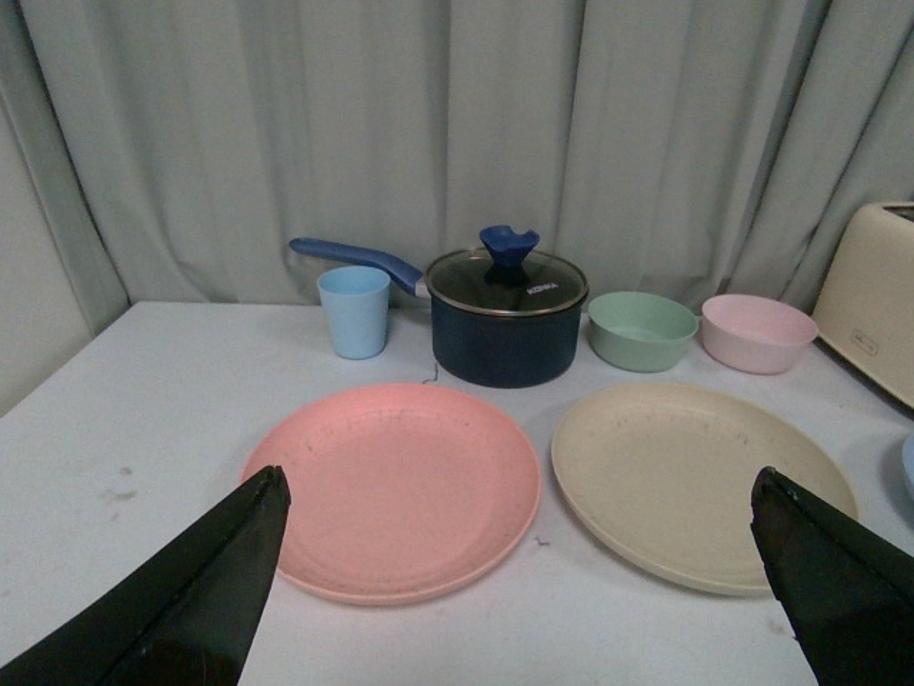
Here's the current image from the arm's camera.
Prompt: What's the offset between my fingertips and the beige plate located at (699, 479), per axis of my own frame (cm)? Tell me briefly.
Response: I'd say 18.9 cm right, 25.3 cm down and 27.1 cm forward.

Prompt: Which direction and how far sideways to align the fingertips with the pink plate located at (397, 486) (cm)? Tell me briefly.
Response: For the pink plate located at (397, 486): 5.5 cm left.

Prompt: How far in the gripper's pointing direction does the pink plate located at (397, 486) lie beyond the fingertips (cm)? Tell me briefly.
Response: 25.9 cm forward.

